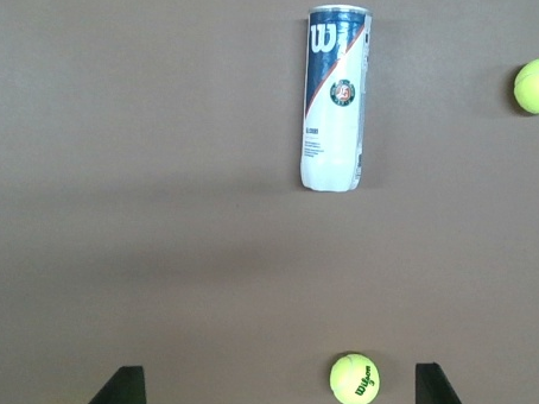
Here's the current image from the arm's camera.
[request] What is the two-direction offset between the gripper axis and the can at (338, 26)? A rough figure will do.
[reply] It's 0.04 m to the right and 0.21 m up.
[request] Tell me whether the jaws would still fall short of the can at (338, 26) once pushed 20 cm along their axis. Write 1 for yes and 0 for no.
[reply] 1
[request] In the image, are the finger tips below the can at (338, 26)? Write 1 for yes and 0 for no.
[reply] 1.
